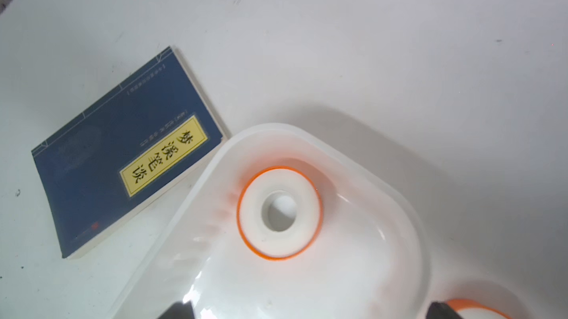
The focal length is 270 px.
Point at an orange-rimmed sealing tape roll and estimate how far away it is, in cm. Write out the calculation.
Position in the image: (278, 202)
Edges: (237, 213), (322, 213)
Span in pixels = 322 - 237 = 85 px
Physical span ~ 7.1 cm
Depth = focal length * physical span / span in pixels = 270 * 7.1 / 85 = 22.6 cm
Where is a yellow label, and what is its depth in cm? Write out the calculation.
Position in the image: (183, 140)
Edges: (124, 184), (200, 127)
Span in pixels = sqrt((200 - 124)**2 + (184 - 127)**2) = 95 px
Physical span ~ 9.2 cm
Depth = focal length * physical span / span in pixels = 270 * 9.2 / 95 = 26.1 cm
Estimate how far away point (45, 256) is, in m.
0.27
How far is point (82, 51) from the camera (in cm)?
32.2
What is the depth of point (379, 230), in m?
0.23
